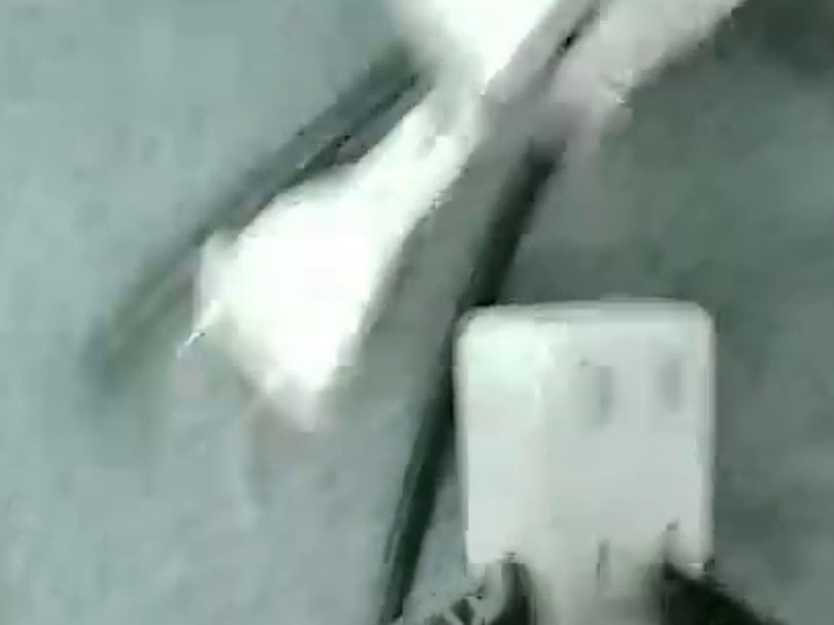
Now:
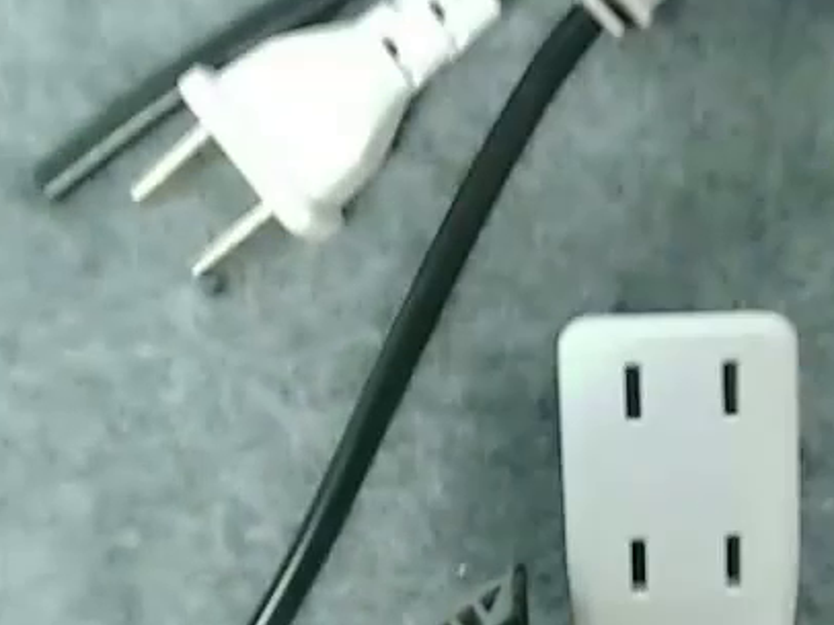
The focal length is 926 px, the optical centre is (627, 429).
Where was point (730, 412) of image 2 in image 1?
moved
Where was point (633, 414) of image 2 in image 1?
moved
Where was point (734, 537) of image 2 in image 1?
moved
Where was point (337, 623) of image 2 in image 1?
out of view
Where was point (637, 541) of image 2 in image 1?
moved
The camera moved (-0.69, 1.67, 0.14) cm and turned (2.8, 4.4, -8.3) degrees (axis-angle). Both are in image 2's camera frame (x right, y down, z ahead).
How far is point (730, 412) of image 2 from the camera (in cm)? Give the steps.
Match in image 1: it moved, so can't triangulate
Estimated depth ≈ 11.3 cm
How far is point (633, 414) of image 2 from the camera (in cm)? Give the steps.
Match in image 1: it moved, so can't triangulate
Estimated depth ≈ 11.3 cm
